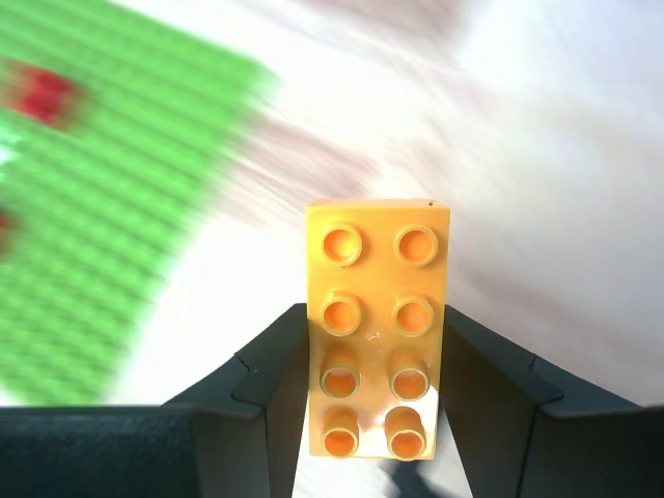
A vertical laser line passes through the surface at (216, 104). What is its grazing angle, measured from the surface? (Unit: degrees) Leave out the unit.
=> 89
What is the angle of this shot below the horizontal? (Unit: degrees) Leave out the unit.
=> 80
